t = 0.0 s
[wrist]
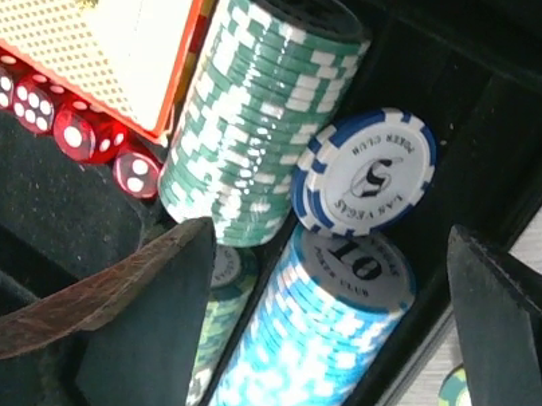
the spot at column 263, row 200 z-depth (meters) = 0.160
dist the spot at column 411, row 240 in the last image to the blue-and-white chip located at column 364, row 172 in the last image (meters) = 0.033
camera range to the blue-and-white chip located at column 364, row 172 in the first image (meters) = 0.158
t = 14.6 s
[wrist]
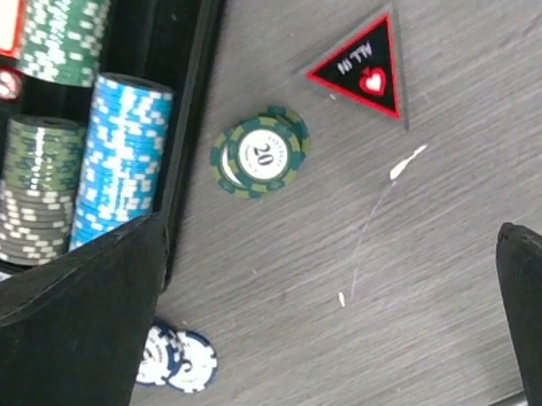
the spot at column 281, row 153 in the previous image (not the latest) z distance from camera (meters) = 0.151
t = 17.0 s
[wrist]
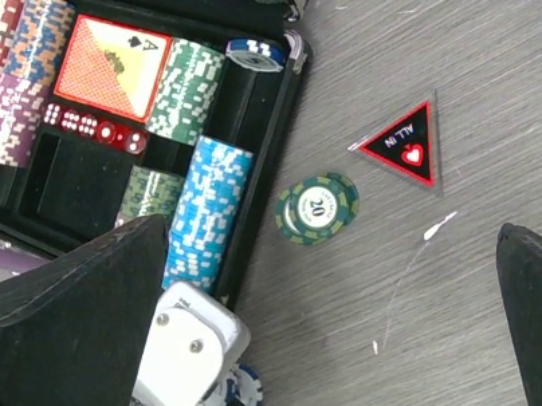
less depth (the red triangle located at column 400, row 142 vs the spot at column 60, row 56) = red triangle located at column 400, row 142
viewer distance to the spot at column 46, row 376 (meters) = 0.098
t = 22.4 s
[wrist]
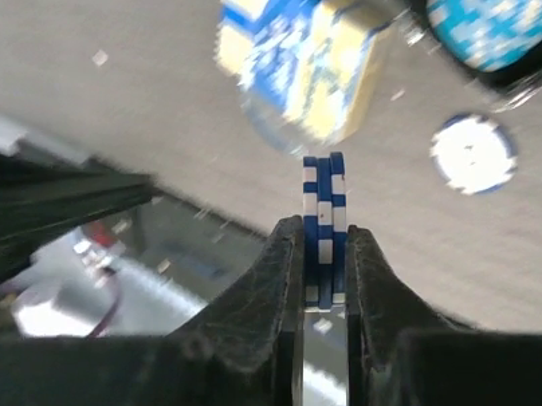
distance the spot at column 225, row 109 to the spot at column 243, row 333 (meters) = 0.314
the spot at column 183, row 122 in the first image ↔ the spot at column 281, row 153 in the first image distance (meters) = 0.029
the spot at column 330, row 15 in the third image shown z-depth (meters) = 0.402
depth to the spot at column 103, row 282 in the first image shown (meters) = 0.105
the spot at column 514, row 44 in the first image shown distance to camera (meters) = 0.117
